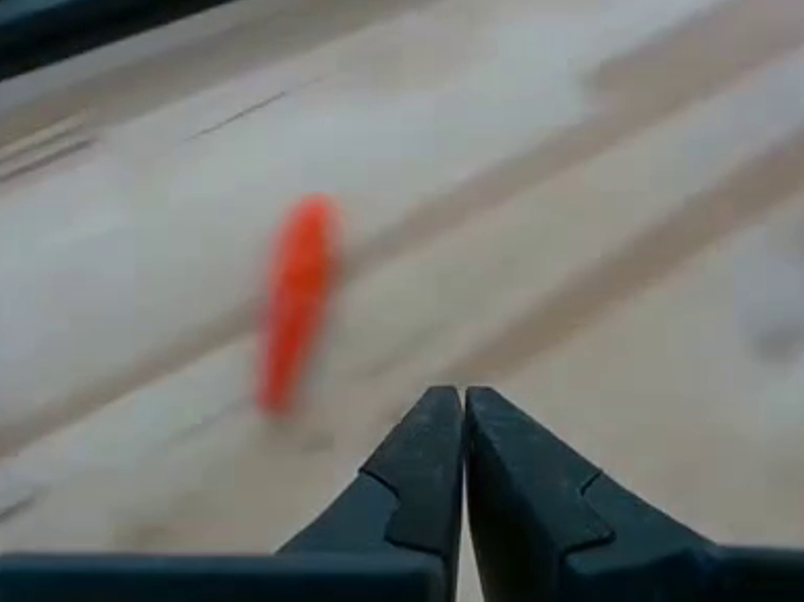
The longest measurement of the stray red pepper is around 64 millimeters.
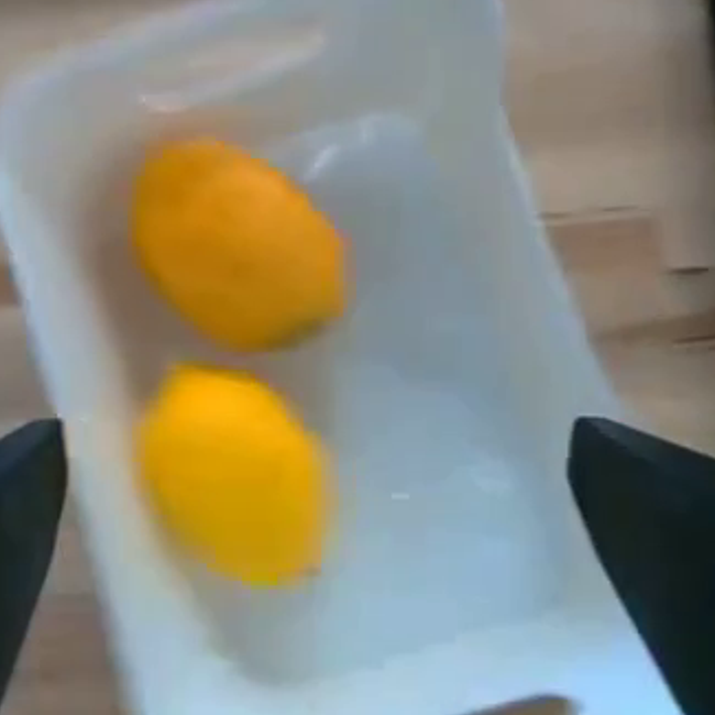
The longest measurement of the orange fruit near <236, 243> is around 76 millimeters.
